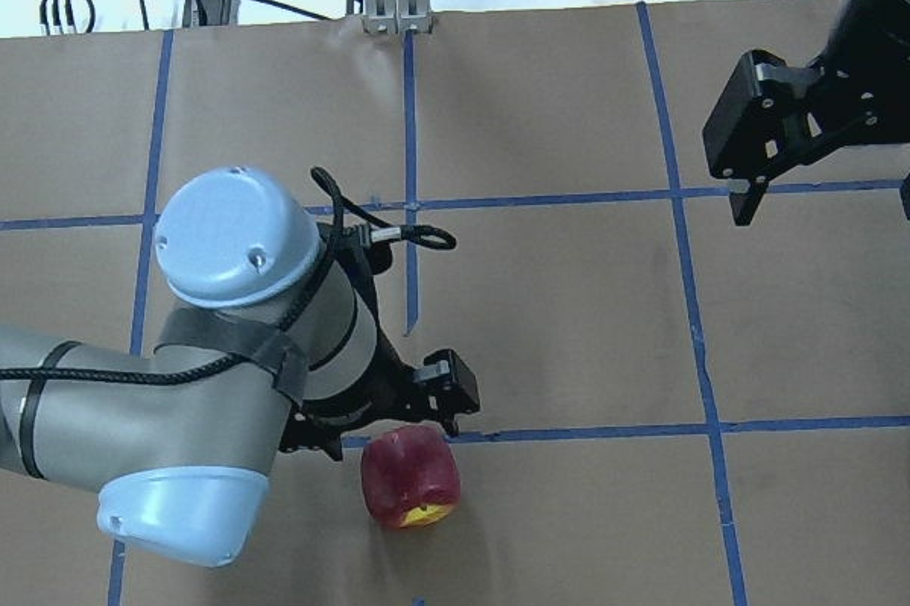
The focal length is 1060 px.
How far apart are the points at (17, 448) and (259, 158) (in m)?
0.567
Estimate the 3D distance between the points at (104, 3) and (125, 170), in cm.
30.6
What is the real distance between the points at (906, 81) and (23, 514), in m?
0.705
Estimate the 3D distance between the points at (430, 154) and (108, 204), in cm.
30.7
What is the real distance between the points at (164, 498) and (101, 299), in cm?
50.5
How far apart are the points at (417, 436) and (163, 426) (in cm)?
32.3
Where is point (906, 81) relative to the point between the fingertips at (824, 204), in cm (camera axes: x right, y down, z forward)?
-2.0, -1.9, -13.2
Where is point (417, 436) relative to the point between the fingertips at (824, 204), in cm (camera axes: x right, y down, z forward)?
-21.3, 12.0, 23.8
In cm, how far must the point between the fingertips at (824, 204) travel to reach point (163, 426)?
36.7
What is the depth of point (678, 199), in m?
0.963
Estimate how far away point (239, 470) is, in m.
0.516
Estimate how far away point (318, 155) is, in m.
1.012
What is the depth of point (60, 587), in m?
0.847
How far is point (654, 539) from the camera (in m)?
0.837
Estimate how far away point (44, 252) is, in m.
0.984
